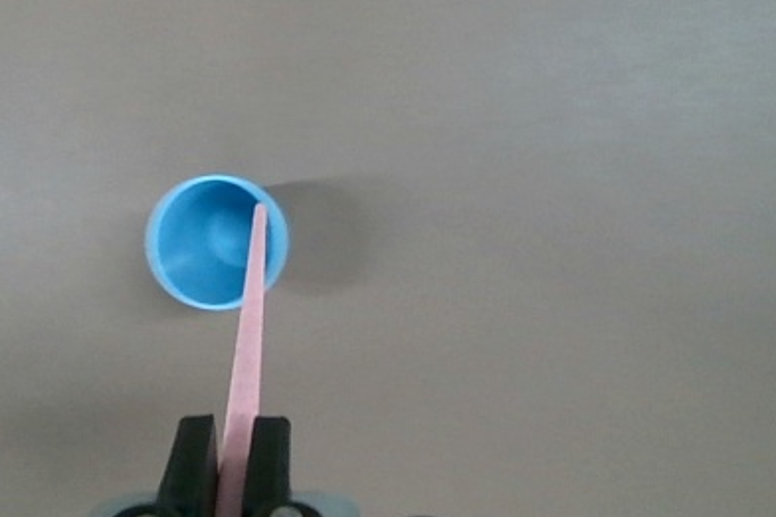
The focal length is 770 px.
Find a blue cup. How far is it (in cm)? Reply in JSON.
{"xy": [202, 220], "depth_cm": 52.8}
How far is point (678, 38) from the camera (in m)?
0.517
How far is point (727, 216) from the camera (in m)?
0.513
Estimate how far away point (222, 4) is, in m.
0.553
